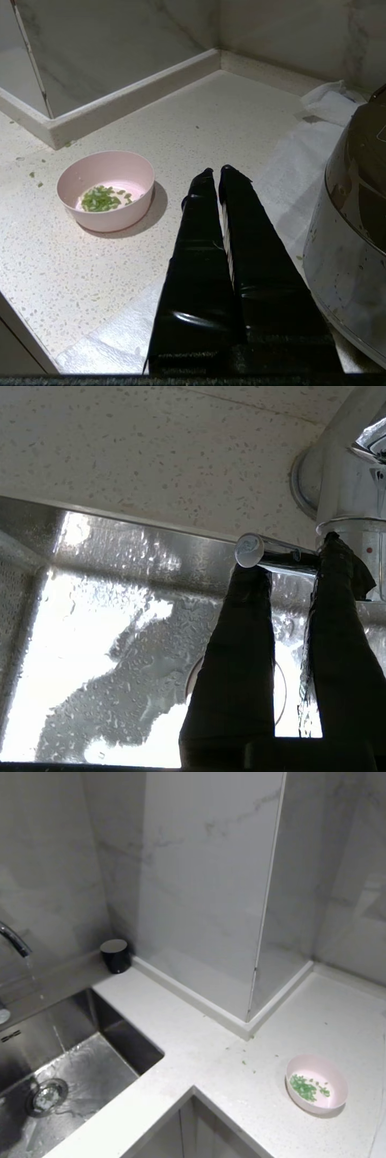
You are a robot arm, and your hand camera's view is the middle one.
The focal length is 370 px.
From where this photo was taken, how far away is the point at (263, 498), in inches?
roughly 8.7 in

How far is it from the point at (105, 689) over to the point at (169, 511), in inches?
roughly 10.0 in

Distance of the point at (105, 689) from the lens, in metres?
roughly 0.407 m

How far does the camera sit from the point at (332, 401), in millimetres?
roughly 212 mm

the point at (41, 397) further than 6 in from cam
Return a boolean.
true

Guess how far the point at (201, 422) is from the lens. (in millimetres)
roughly 223 mm

